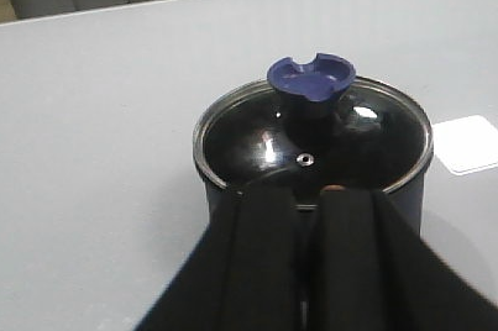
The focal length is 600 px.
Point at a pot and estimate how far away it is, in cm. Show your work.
Location: (308, 129)
Edges: (198, 124), (431, 148)
Size in pixels = √((431 - 198)² + (148 - 124)²) = 234 px
True size ≈ 17.0 cm
Distance from the camera = focal length × true size / size in pixels = 600 × 17.0 / 234 = 43.6 cm
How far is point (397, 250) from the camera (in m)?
0.090
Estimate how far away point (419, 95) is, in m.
0.649
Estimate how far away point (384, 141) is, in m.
0.419
